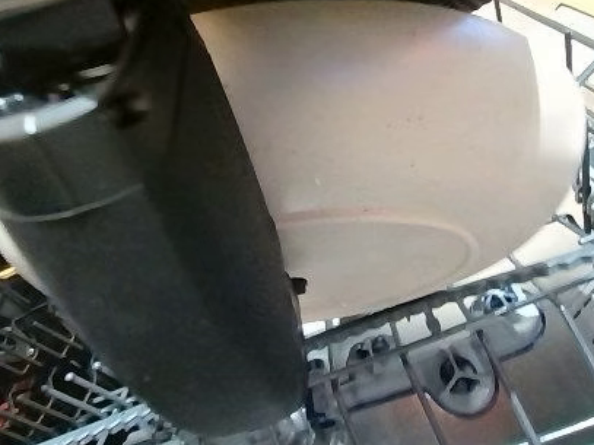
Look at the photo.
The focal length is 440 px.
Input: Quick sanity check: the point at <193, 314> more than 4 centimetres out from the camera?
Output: Yes.
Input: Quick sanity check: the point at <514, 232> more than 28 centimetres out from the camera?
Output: No.
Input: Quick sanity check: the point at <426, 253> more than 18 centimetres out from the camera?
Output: No.
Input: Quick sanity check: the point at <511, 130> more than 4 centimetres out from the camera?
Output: Yes.
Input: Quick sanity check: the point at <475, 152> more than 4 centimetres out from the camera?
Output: Yes.
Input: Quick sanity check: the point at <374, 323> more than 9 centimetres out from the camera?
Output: Yes.
